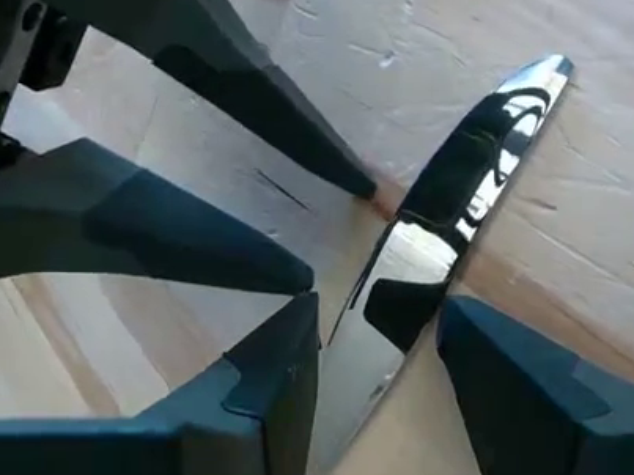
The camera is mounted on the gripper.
| d(point (537, 260), point (305, 158)) (centimetres) | 5 |
| measured depth of point (537, 260) (centimetres) | 10 |
| farther object (point (191, 36) | point (320, 214)) | point (320, 214) |
| line length point (364, 143) to point (534, 469) (centimetres) | 8 |
| nearest pick (point (534, 469), point (364, 143)) | point (534, 469) |
| point (191, 36) to point (320, 214) dist (centimetres) | 5 |
